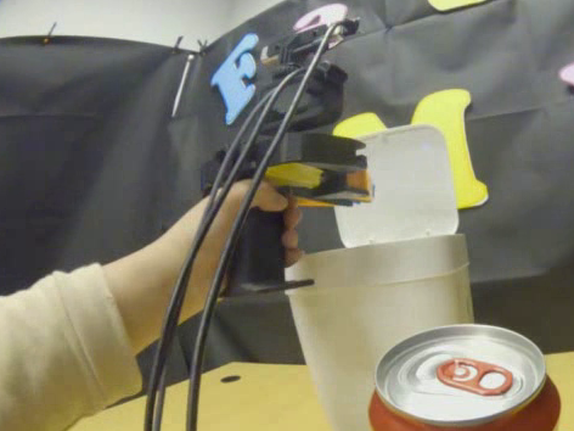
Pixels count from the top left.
Would you say the point at (560, 79) lies more than 100 centimetres from where the camera is? Answer yes or no. no
Would you say the point at (399, 141) lies more than 30 centimetres from where the camera is? Answer yes or no. yes
Would you say the point at (242, 117) lies more than 60 centimetres from where the camera is? Answer yes or no. yes
Would you say the point at (354, 287) lies more than 90 centimetres from where the camera is? Answer yes or no. no
Would you say the point at (327, 224) lies more than 40 centimetres from where the camera is? Answer yes or no. yes
Would you say the point at (462, 46) lies more than 200 centimetres from where the camera is? Answer yes or no. no
Distance of the point at (482, 39) from the lens? 75.2 centimetres
